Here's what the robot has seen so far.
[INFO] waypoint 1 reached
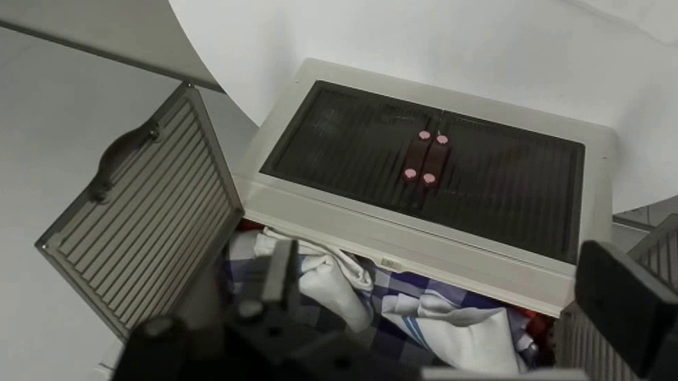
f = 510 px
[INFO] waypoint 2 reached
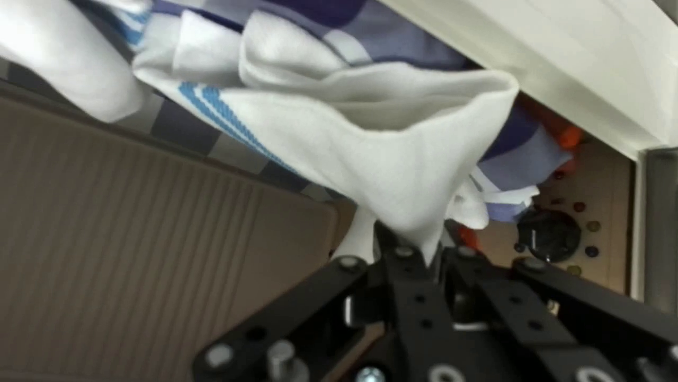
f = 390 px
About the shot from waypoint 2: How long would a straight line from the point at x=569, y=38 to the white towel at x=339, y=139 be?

About 8.7cm, straight-line.

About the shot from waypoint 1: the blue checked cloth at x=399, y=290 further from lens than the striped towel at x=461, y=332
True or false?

true

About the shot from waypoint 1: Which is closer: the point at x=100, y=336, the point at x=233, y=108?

That's the point at x=100, y=336.

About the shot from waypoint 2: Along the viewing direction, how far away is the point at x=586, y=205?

Somewhere near 18.6cm.

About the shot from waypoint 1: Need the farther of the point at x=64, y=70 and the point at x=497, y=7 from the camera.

My answer is the point at x=64, y=70.

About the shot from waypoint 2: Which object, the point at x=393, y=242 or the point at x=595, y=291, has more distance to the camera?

I think the point at x=393, y=242.

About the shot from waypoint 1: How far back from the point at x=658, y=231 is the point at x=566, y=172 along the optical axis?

It's 22.8cm farther away.

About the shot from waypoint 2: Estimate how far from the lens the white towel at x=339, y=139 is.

Estimated at 12.9cm.

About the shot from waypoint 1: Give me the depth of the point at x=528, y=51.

It's 65.3cm away.

